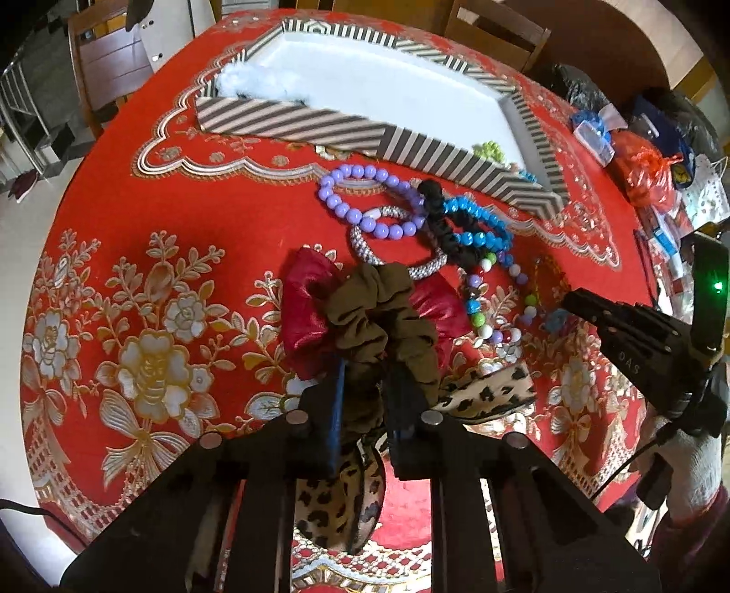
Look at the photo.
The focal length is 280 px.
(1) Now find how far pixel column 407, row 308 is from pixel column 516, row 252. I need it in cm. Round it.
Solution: 13 centimetres
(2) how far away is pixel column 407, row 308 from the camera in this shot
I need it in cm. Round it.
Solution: 13 centimetres
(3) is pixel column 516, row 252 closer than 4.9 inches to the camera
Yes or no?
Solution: no
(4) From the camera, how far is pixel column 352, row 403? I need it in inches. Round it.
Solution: 5 inches
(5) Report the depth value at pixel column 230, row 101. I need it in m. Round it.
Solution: 0.14 metres
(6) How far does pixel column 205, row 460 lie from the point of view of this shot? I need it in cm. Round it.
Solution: 6 centimetres
